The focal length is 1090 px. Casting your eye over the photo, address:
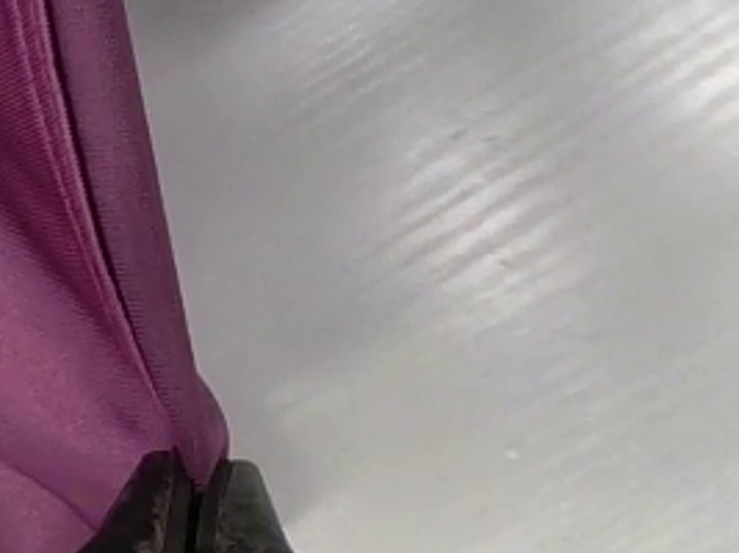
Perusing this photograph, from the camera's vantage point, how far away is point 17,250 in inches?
7.00

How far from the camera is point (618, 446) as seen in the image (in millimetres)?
220

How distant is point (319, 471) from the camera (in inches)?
8.20

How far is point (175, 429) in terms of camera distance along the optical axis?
18.7 centimetres

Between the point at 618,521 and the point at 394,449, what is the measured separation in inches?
1.98

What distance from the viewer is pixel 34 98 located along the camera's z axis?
170 millimetres

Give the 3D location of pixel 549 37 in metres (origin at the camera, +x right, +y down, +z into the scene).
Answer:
(0.031, -0.042, 0.200)

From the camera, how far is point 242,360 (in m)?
0.200

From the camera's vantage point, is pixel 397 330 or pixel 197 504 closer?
pixel 197 504

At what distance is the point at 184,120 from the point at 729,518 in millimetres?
137

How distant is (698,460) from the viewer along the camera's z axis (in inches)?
8.84

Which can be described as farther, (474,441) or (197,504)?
(474,441)

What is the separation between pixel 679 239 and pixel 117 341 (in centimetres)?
10.7

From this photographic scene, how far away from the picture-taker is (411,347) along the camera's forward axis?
0.678 feet

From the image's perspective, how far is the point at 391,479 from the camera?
21.2cm

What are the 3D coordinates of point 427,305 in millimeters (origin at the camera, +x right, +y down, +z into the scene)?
(10, 6, 206)

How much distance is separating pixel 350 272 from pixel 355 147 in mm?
23

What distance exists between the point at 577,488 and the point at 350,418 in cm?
4.9

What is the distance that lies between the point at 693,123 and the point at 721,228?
0.021 meters

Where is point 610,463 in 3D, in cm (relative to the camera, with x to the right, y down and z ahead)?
(4.8, 3.8, 22.1)
